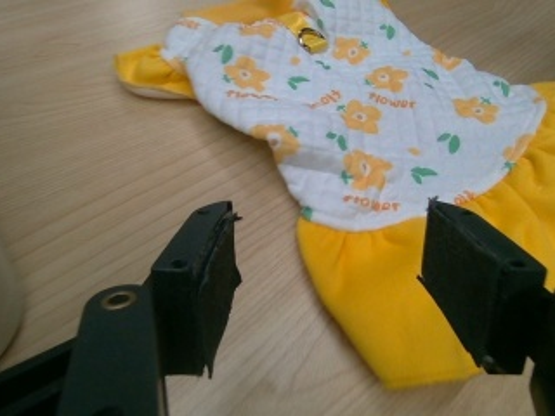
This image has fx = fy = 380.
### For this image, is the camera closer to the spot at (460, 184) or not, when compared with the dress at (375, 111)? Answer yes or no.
Yes

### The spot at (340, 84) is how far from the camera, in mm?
249

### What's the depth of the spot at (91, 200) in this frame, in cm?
19.6

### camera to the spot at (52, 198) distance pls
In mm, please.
196

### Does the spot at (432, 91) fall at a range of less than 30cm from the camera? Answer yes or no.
Yes

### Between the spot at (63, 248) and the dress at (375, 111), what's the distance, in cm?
19.0

